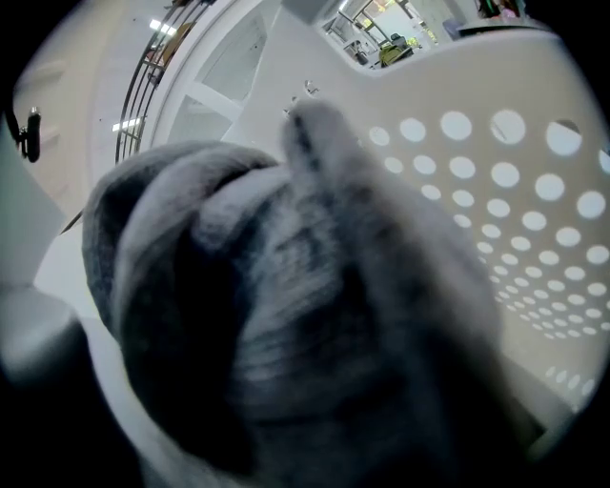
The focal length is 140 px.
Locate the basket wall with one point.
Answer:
[515,192]

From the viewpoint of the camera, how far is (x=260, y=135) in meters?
1.845

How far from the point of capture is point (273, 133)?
187.7cm
